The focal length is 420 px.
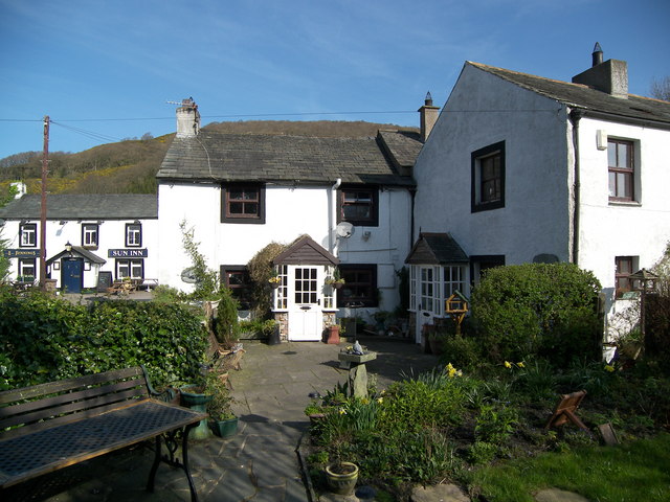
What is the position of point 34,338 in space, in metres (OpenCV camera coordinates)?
(-3.62, 1.05, 5.09)

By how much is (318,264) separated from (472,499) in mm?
10017

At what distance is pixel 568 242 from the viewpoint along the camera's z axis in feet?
30.2

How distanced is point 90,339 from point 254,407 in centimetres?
282

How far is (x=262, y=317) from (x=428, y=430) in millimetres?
9600

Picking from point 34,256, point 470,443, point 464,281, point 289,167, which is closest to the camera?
point 470,443

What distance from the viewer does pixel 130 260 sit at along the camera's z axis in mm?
32312

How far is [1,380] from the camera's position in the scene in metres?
4.66

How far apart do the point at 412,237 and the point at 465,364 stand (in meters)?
8.39

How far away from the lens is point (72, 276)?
102 feet

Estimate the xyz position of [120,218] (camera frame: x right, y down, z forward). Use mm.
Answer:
(-16087, -2478, 31797)

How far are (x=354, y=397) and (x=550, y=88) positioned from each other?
9.84 m

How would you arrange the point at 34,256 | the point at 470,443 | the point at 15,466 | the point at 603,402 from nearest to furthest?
the point at 15,466 → the point at 470,443 → the point at 603,402 → the point at 34,256

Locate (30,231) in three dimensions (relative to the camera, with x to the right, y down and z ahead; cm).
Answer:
(-2281, -145, 3173)

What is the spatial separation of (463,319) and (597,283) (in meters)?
3.30

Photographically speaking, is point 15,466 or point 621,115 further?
point 621,115

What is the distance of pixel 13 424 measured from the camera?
12.3 feet

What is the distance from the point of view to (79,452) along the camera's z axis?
3445 millimetres

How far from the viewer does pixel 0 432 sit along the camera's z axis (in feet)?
12.7

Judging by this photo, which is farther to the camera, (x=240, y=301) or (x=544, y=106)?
(x=240, y=301)

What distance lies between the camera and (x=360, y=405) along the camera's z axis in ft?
17.9

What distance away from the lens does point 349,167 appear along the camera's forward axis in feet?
53.0

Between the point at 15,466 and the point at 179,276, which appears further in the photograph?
the point at 179,276
